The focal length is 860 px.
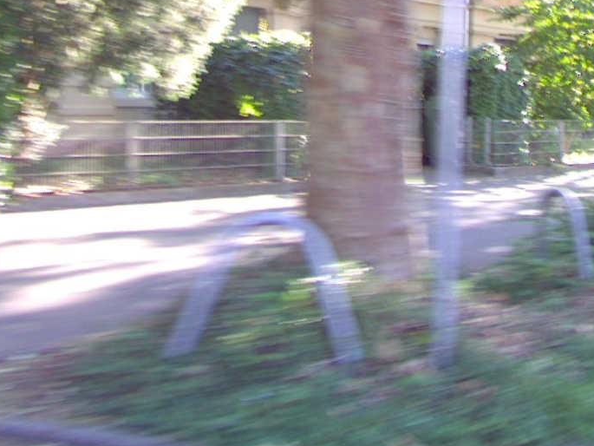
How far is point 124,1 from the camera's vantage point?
400 inches

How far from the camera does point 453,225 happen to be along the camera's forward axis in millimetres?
9791

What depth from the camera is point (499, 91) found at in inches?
655

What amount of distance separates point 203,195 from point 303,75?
661 cm

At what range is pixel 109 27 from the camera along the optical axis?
10.0 m

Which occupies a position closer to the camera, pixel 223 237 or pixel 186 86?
pixel 223 237

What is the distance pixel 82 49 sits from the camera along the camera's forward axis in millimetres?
10660

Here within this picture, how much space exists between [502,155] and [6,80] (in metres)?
10.9

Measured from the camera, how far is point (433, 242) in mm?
8592

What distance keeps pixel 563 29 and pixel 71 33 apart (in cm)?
1113

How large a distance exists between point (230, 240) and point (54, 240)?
165 cm

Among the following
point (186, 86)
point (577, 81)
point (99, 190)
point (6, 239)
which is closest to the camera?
point (6, 239)

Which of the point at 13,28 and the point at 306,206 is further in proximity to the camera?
the point at 13,28

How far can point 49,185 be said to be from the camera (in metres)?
10.1

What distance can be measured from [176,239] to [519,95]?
35.2 ft

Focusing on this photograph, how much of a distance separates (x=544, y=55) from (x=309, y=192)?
50.4 ft

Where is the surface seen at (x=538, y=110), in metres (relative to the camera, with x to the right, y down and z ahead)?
(5.18, -2.35, 18.79)

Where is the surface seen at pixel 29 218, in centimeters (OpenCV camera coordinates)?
(-285, -4, 904)

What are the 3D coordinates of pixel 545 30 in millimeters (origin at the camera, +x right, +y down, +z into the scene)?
(5435, -4071, 18924)

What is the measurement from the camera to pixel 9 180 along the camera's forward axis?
11037 millimetres

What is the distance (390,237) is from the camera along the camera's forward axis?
347 inches

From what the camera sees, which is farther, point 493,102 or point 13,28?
point 493,102

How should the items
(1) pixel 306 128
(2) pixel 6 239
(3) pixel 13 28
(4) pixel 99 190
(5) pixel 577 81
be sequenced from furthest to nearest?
1. (5) pixel 577 81
2. (4) pixel 99 190
3. (3) pixel 13 28
4. (2) pixel 6 239
5. (1) pixel 306 128
